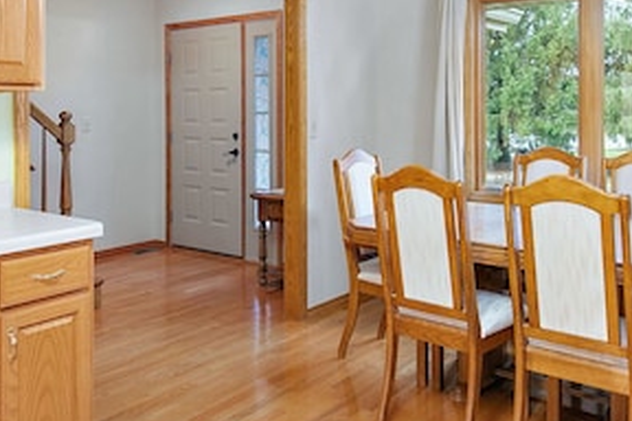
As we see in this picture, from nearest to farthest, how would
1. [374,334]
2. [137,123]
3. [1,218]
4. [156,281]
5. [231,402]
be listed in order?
[1,218] → [231,402] → [374,334] → [156,281] → [137,123]

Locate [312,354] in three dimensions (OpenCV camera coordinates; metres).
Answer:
(-0.02, 0.73, 3.73)

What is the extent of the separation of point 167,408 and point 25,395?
1016mm

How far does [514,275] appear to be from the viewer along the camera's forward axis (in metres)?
2.47

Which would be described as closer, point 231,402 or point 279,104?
point 231,402

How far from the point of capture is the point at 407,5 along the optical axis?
15.3 feet

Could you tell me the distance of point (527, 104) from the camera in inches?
173

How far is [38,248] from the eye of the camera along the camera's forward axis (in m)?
2.06

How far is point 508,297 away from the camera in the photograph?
10.2 feet

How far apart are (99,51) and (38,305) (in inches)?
162

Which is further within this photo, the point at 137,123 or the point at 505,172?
the point at 137,123

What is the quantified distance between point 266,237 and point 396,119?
4.34 feet

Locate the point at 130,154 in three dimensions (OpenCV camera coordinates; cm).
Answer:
(-167, -52, 611)

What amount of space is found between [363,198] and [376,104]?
1294 millimetres

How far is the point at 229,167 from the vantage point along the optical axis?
583 cm

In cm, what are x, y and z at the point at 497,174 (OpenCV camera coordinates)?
(122, -26, 465)

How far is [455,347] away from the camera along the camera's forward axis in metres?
2.75

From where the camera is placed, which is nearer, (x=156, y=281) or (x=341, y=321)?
(x=341, y=321)

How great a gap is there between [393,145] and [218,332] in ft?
5.93

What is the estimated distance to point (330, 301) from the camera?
4.60m

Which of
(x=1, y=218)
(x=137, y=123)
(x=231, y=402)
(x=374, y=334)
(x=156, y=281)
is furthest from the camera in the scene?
(x=137, y=123)

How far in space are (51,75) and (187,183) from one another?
1517 mm

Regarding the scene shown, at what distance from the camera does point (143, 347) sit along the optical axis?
3756 millimetres
